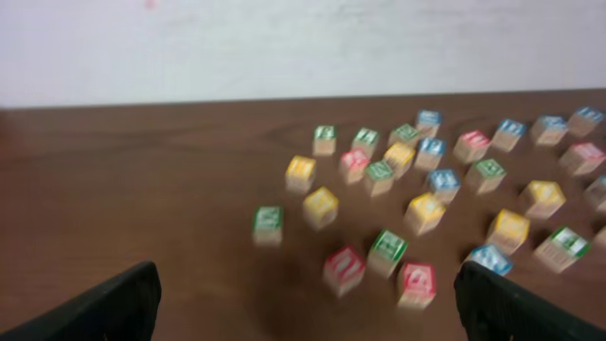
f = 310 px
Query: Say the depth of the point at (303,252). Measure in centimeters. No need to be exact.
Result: 35 cm
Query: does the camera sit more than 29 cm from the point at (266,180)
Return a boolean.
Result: True
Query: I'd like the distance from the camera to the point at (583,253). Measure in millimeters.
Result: 313 mm
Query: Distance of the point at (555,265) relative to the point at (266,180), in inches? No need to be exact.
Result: 14 in
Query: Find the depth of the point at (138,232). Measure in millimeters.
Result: 375 mm
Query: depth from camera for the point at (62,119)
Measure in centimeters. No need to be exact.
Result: 53 cm
